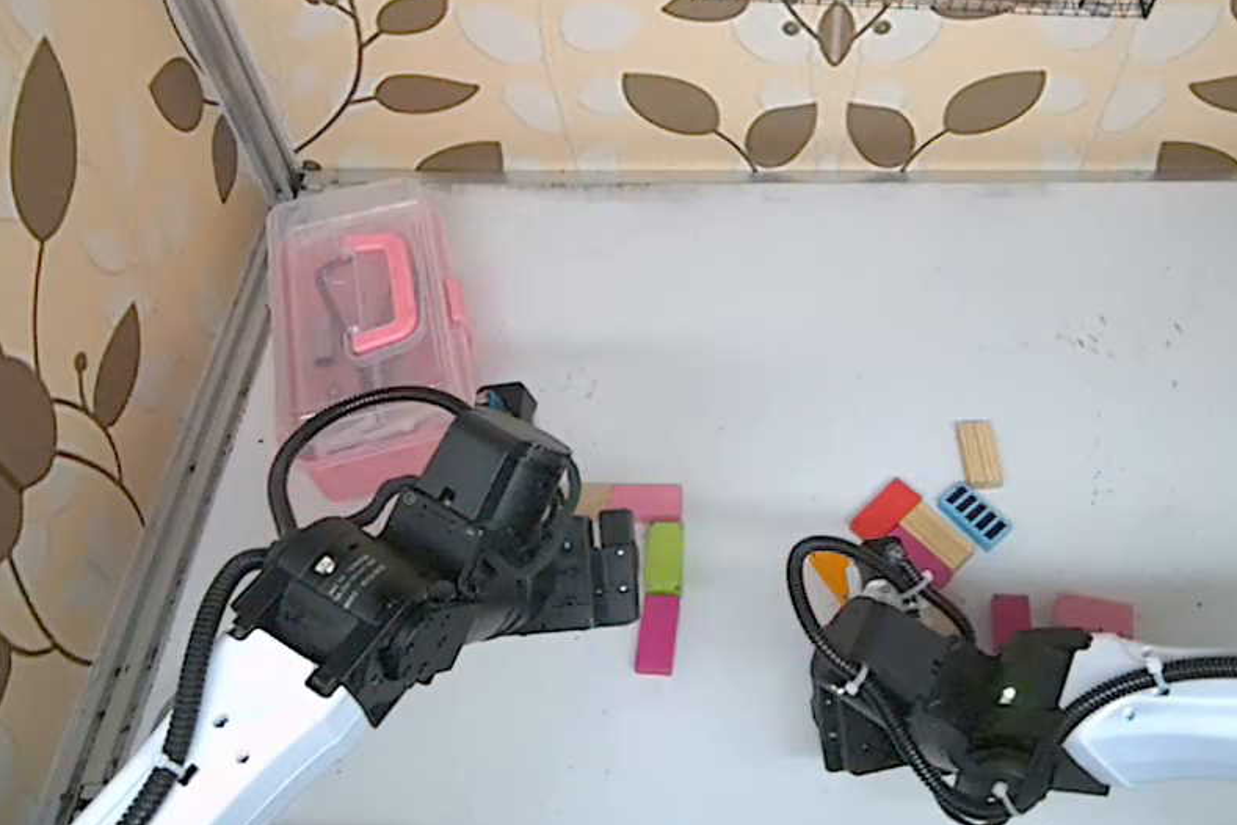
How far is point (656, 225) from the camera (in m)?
1.22
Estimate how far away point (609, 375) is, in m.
1.07
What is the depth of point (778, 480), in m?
1.00
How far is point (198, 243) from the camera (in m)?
1.07
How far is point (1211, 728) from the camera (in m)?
0.53
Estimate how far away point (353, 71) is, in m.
1.16
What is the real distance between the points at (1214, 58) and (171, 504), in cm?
107.1
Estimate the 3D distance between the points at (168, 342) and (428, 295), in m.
0.25
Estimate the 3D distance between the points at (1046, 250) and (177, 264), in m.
0.86
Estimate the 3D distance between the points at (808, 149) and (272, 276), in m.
0.55
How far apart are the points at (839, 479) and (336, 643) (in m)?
0.57
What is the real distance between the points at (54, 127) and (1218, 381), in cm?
101.4
